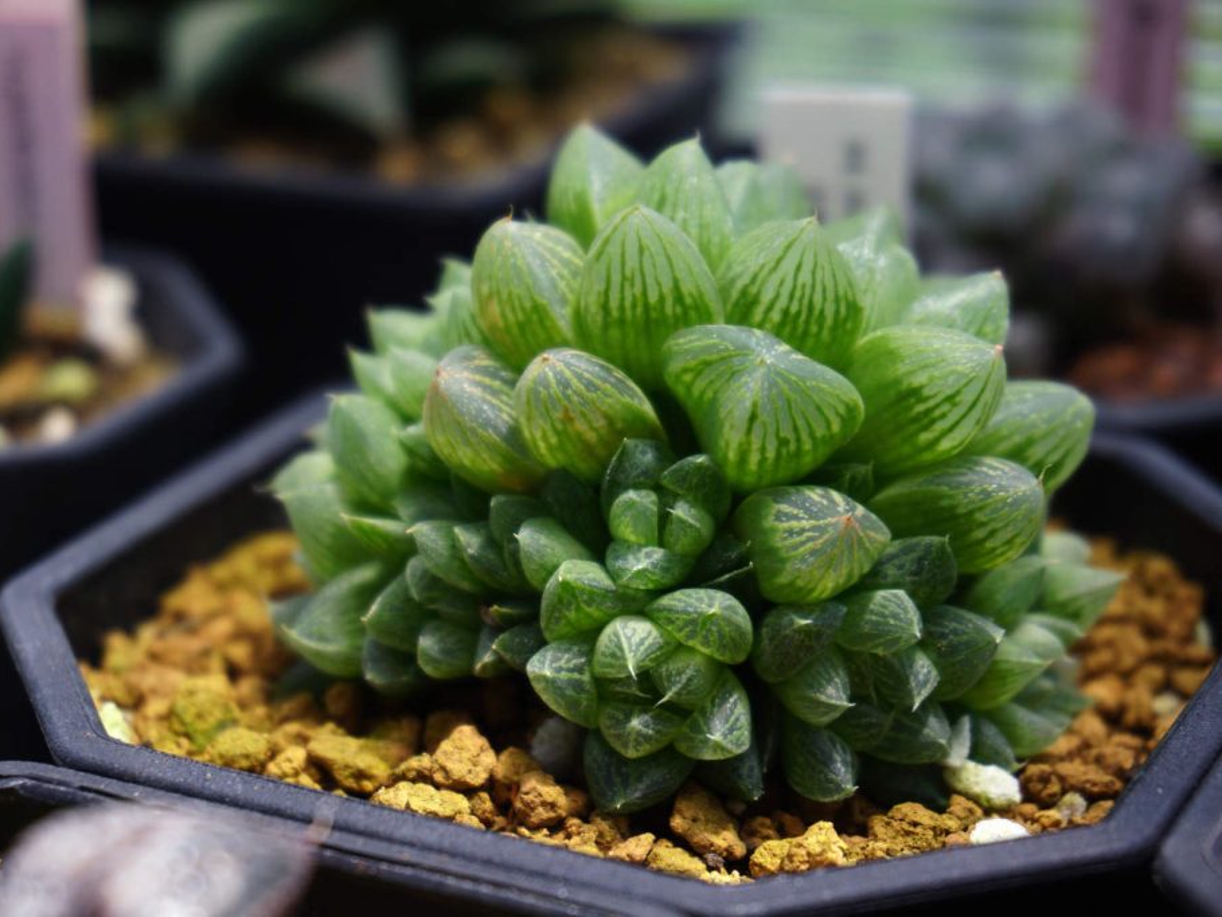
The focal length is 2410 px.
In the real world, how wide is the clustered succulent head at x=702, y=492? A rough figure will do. ~6 centimetres
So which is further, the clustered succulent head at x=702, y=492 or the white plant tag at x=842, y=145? the white plant tag
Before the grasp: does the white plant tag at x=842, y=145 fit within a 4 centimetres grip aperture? yes
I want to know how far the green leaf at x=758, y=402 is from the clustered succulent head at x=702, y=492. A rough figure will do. ~1 centimetre
